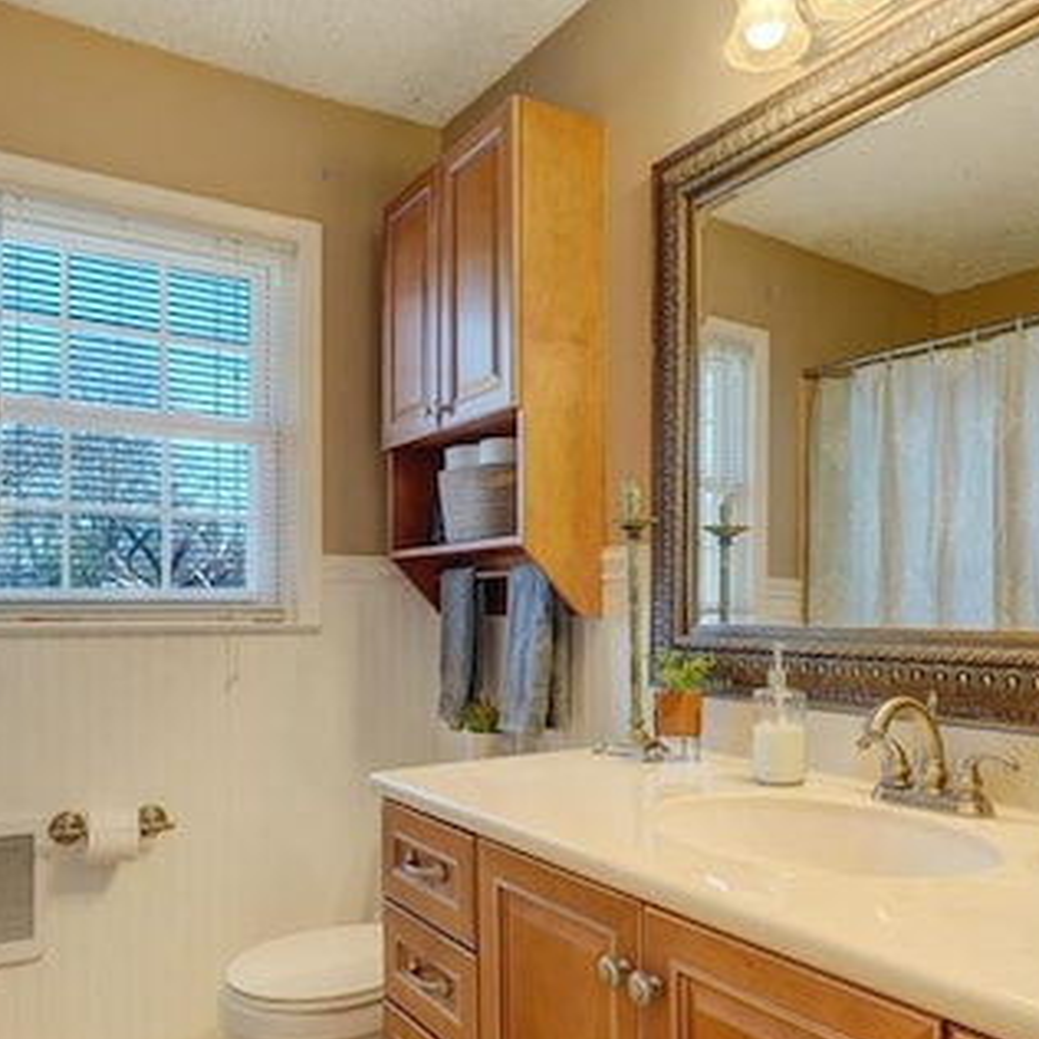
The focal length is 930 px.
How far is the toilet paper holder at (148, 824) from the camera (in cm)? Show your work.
Edges: (46, 832), (173, 821)
Real size ≈ 28.7 cm
Size in pixels = √((173 - 46)² + (832 - 821)²) = 127 px
Depth = focal length × real size / size in pixels = 930 × 28.7 / 127 = 210.2 cm
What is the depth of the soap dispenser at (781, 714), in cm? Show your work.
Edges: (778, 643), (778, 786)
Real size ≈ 22.4 cm
Size in pixels = 786 - 643 = 143 px
Depth = focal length × real size / size in pixels = 930 × 22.4 / 143 = 145.7 cm
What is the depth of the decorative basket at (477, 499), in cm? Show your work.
Edges: (477, 463), (477, 541)
Real size ≈ 17.4 cm
Size in pixels = 541 - 463 = 78 px
Depth = focal length × real size / size in pixels = 930 × 17.4 / 78 = 207.5 cm
